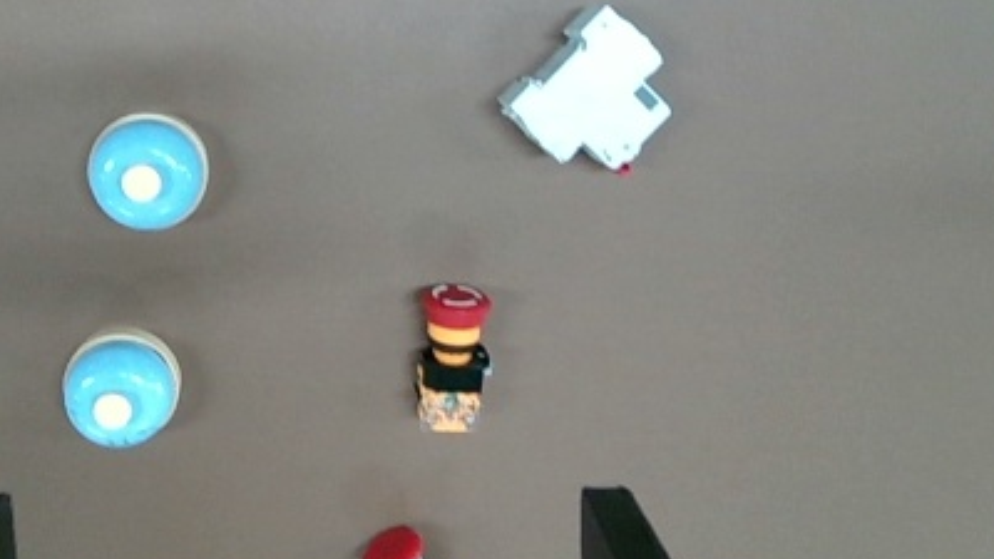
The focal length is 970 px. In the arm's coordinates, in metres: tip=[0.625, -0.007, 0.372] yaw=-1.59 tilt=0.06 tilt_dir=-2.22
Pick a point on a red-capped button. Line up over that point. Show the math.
Red-capped button: at (391, 557)
Where the gripper would land: (303, 165)
Offset right in the image ≈ 0.046 m
Offset up in the image ≈ -0.227 m
Image right, in the arm's axes = (cos(yaw), sin(yaw)) = (cos(-1.59), sin(-1.59)) = (-0.019, -1.000)
Image up, in the arm's axes = (-sin(yaw), cos(yaw)) = (1.000, -0.019)
Move = offset right × image right + offset up × image up = 0.046 × (-0.019, -1.000) + (-0.227) × (1.000, -0.019) = (-0.228, -0.042) m
Target = tip + move = (0.625, -0.007) + (-0.228, -0.042) = (0.397, -0.049) m
Distance to move = √((-0.228)² + (-0.042)²) = 0.232 m
Lined up already (within 0.02 m)? 0.232 ≥ 0.02, so no
